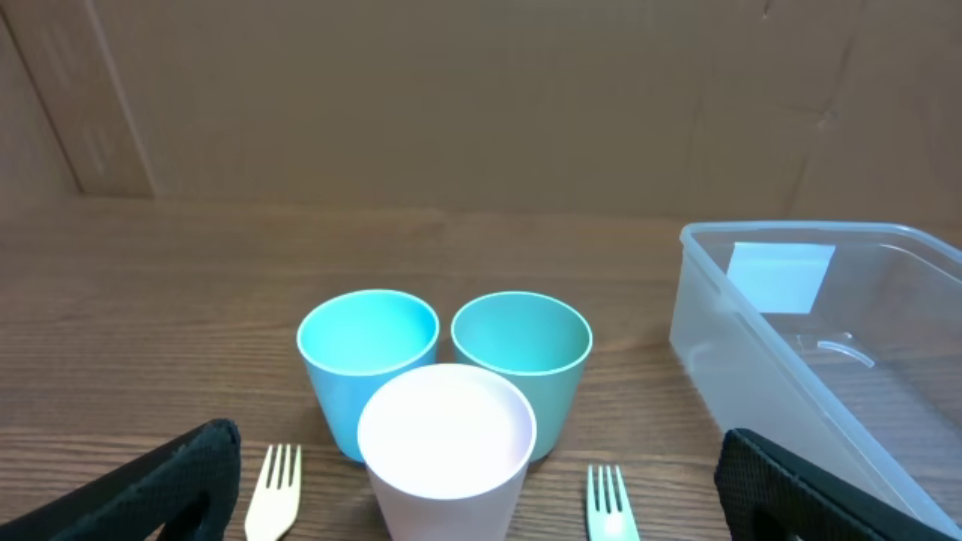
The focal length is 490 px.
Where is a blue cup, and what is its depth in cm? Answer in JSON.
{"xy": [369, 331], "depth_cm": 30.3}
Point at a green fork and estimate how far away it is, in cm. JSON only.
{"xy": [603, 517], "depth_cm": 26.2}
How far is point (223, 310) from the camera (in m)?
0.42
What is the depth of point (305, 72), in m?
0.54
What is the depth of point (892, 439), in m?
0.32
